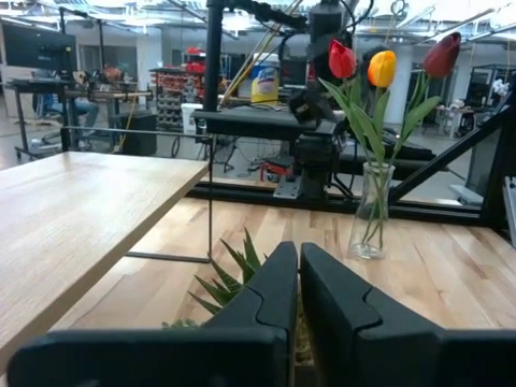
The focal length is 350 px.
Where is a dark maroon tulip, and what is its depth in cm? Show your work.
Location: (442, 55)
Endpoints: (435, 45), (454, 64)
Size in pixels = sqrt((454 - 435)^2 + (64 - 45)^2) = 27 px
True size: about 3.1 cm
Depth = focal length * true size / size in pixels = 350 * 3.1 / 27 = 40.2 cm
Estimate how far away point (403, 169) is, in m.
0.987
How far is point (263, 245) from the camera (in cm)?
60.1
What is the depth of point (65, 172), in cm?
34.9
